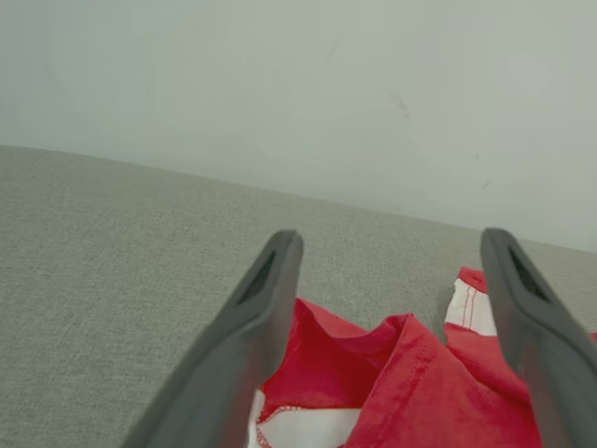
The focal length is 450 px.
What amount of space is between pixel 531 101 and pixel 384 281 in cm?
39.5

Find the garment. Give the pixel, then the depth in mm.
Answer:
(435, 426), 188 mm

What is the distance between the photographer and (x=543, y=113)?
56.5 centimetres

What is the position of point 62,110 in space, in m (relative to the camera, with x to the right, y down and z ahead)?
(-0.284, -0.139, 0.587)

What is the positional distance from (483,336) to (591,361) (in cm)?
21.4

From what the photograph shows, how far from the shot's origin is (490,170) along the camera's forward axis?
0.612 m

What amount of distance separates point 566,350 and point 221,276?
0.841 ft

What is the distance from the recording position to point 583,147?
0.589 m

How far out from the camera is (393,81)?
0.552 m

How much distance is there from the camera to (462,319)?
27.7 cm

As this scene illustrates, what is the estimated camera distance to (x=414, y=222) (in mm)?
452

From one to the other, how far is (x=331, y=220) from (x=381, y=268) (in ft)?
0.266

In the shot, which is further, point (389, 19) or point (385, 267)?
point (389, 19)

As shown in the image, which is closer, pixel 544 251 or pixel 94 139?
pixel 544 251

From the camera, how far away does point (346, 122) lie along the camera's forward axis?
58.1 cm

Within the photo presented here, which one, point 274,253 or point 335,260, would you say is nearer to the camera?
point 274,253

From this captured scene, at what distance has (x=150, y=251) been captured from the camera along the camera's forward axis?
1.045ft

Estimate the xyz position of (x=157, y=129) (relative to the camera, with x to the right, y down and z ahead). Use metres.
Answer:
(-0.174, -0.119, 0.594)
